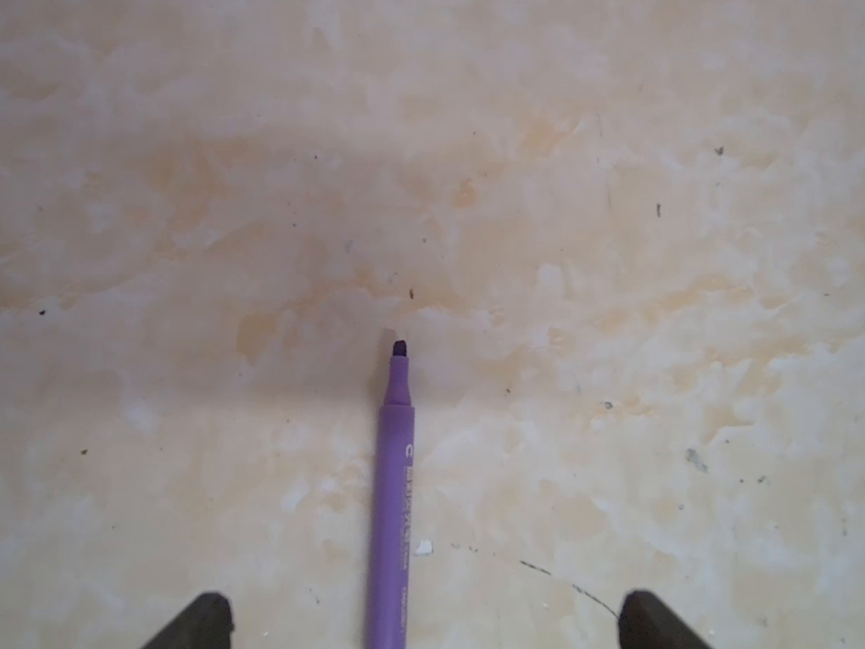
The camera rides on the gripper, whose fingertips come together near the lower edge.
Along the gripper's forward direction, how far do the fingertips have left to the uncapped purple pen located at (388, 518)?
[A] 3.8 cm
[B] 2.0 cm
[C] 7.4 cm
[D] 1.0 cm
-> C
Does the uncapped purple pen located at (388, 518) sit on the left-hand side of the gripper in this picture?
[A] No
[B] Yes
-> B
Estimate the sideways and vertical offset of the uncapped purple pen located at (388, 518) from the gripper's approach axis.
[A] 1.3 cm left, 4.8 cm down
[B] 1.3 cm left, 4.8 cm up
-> A
